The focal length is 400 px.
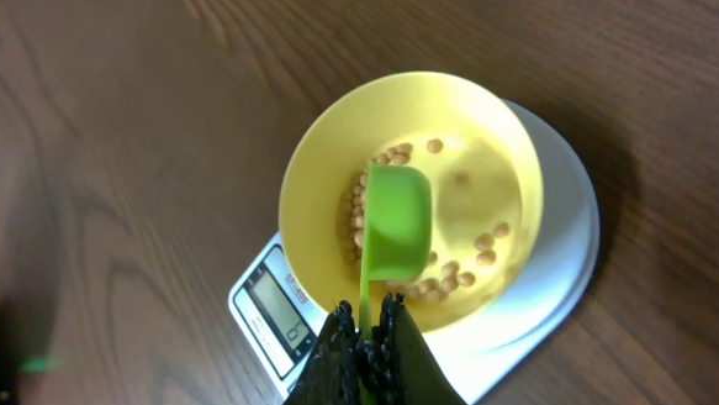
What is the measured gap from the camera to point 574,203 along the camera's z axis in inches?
7.37

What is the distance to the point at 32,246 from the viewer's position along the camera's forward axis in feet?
1.35

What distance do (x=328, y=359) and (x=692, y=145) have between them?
0.23m

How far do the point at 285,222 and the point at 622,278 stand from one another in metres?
0.17

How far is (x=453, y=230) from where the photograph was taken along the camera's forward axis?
0.20 m

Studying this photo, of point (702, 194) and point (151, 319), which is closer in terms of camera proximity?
point (702, 194)

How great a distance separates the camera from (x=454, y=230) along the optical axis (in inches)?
7.82

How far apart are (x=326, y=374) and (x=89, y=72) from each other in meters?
0.53

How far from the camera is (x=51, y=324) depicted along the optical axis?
0.37 metres

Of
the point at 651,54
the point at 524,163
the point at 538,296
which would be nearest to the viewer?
the point at 524,163

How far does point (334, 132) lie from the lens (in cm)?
20.7

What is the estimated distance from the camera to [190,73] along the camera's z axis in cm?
38.2

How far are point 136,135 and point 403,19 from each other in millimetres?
279

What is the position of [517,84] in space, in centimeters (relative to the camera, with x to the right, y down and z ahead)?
(10.0, -7.5, 25.2)

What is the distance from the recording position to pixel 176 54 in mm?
399

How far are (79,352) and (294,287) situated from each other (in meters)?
0.24

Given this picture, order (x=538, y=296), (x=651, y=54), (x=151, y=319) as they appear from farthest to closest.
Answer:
(x=151, y=319) → (x=651, y=54) → (x=538, y=296)

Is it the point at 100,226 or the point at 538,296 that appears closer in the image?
the point at 538,296

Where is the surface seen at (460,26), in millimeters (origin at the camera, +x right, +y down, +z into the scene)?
(71, -123, 279)

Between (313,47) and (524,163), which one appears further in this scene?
(313,47)

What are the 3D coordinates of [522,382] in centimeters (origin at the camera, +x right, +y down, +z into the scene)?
(8.5, 9.4, 21.0)

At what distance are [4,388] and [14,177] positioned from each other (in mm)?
235

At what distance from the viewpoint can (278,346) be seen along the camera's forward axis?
9.92 inches
